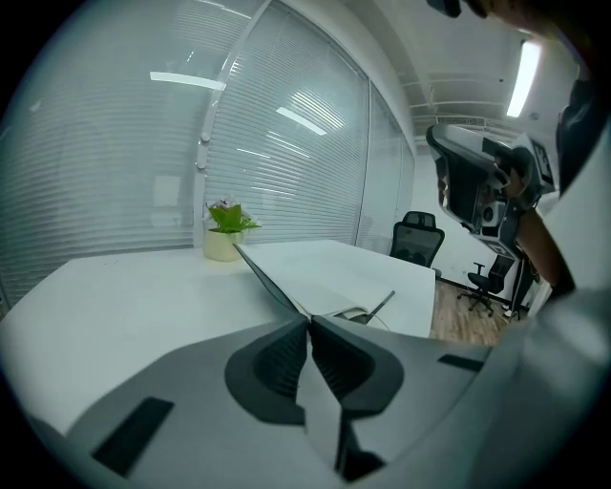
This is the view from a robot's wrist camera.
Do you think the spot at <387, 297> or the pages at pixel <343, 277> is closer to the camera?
spot at <387, 297>

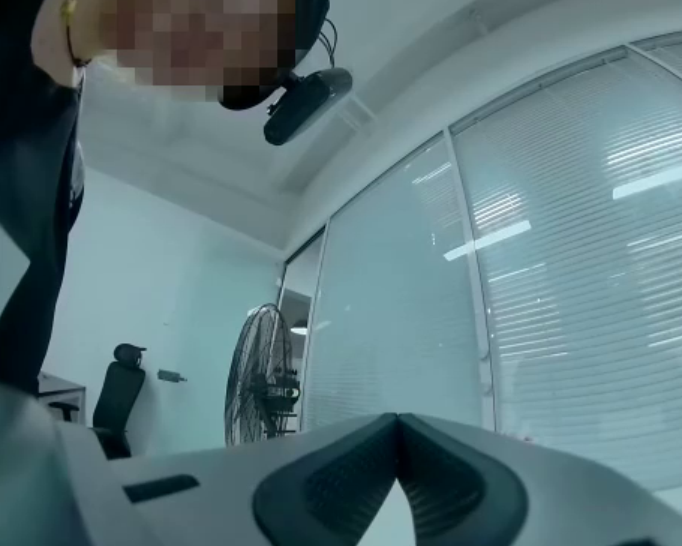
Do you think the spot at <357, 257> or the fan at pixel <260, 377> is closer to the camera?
fan at pixel <260, 377>

